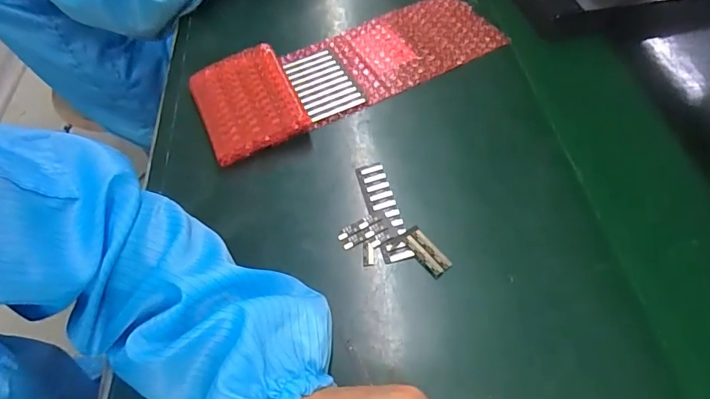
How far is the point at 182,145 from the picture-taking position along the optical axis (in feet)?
1.465

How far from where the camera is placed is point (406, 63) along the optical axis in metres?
0.486

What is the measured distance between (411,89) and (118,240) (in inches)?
12.08

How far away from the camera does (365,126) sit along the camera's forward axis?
17.39 inches

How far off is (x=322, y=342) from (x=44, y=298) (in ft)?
0.531

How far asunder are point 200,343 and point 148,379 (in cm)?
4.4

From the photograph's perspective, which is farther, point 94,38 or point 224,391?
point 94,38

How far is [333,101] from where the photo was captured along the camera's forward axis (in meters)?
0.464

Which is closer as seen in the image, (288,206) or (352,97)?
(288,206)

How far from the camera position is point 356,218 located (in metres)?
0.381

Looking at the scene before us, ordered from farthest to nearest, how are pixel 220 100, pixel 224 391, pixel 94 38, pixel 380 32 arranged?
pixel 94 38, pixel 380 32, pixel 220 100, pixel 224 391

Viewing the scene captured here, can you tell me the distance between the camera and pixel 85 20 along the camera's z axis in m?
0.554

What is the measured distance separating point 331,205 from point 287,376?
0.533ft

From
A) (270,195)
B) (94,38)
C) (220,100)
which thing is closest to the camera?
(270,195)

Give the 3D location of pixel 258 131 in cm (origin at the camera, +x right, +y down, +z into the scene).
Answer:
(-9.0, -6.3, 42.1)

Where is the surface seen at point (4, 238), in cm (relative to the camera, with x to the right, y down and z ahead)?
(-18.8, 2.1, 24.6)

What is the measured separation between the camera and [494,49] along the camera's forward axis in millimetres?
500

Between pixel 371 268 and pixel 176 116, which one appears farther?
pixel 176 116

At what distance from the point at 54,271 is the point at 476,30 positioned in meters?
0.462

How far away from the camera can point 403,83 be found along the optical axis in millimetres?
472

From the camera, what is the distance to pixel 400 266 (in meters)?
0.357

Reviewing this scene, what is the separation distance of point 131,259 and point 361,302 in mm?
163

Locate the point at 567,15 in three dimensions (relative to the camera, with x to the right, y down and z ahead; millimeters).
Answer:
(244, -212, 512)
